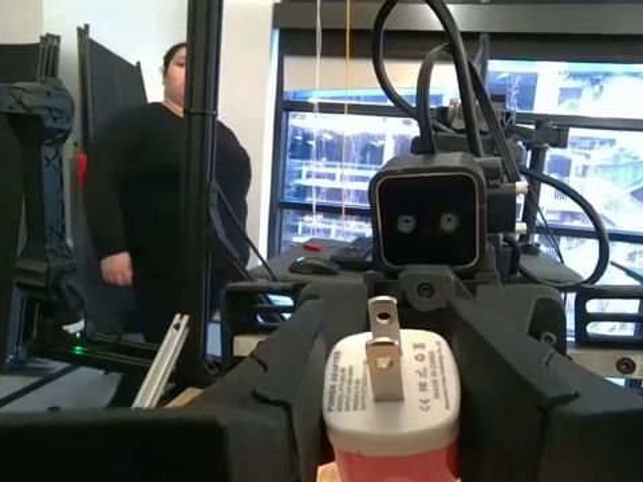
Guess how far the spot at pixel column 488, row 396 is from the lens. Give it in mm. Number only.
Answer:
77
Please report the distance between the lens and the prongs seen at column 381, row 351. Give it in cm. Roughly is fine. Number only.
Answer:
9
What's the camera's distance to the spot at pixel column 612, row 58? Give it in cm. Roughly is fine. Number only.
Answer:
276
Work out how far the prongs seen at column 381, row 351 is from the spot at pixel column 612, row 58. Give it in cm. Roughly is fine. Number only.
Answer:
355
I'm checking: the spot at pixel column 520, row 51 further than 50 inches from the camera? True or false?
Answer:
true
